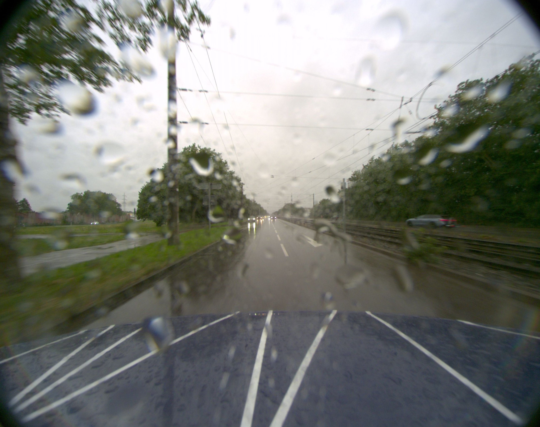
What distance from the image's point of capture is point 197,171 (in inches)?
1332

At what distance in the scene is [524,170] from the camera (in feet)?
62.7

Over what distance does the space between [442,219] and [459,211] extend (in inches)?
411

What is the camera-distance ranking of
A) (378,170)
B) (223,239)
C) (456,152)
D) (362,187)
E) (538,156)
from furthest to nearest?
(378,170)
(362,187)
(456,152)
(538,156)
(223,239)

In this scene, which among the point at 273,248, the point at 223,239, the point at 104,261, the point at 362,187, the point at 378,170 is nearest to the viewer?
the point at 104,261

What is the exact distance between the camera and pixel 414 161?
34583 millimetres

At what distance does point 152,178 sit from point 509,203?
59260 millimetres

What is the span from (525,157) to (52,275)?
41.3m

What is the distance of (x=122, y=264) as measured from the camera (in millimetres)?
6225

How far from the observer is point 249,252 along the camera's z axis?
8573 mm

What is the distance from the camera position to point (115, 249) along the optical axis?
1040 centimetres

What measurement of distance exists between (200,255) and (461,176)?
33382 mm

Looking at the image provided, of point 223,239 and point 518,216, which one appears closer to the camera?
point 223,239

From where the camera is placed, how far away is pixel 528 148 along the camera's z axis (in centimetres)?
2178

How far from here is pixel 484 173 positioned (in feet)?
84.3

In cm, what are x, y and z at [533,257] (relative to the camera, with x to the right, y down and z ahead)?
(897, 143, 649)

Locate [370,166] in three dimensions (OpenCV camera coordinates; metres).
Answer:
(23.99, -11.91, 45.84)

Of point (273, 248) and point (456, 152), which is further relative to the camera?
point (456, 152)

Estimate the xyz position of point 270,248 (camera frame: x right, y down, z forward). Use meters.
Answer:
(-0.03, 1.61, 9.30)

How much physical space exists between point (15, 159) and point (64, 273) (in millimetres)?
3815

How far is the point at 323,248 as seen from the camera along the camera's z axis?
29.2 ft

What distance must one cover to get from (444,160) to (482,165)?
1082 cm

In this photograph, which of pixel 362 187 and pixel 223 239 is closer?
pixel 223 239
